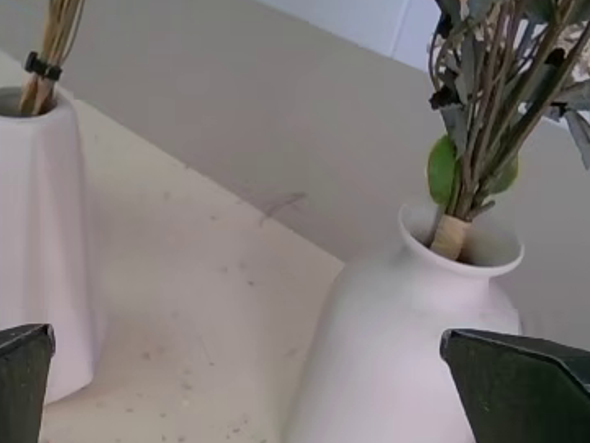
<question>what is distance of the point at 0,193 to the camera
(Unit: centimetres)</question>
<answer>Approx. 24.0 centimetres.</answer>
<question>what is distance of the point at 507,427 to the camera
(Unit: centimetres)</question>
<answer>Approx. 8.9 centimetres.</answer>
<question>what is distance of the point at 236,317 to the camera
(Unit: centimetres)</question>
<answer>Approx. 38.7 centimetres.</answer>
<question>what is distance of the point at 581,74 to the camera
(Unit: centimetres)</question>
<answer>Approx. 25.1 centimetres.</answer>
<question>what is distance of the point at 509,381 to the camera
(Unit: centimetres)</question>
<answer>Approx. 8.9 centimetres.</answer>
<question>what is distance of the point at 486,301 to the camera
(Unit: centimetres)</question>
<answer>Approx. 24.0 centimetres.</answer>
